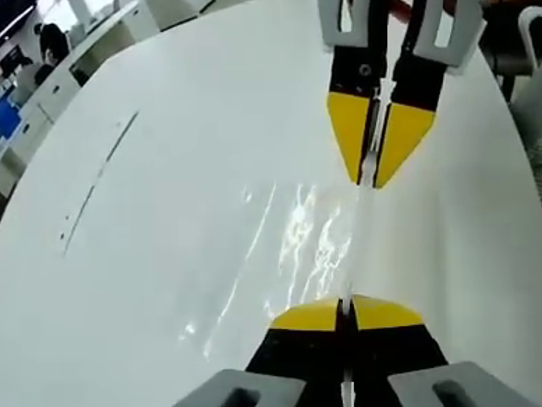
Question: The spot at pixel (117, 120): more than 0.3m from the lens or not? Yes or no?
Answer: yes

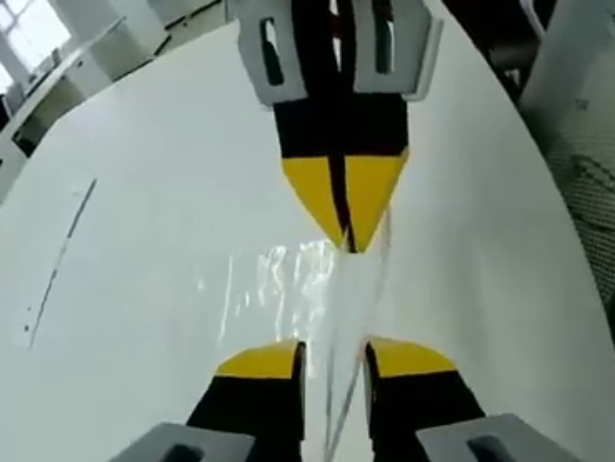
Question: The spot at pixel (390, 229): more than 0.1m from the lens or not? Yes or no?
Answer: yes

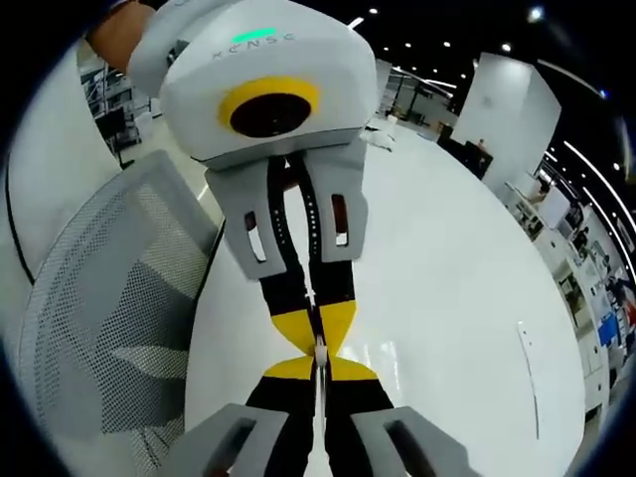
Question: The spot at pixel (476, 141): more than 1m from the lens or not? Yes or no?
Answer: yes

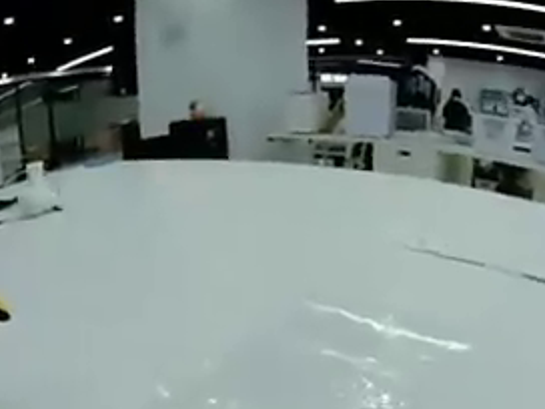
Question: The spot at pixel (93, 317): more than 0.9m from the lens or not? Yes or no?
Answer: no

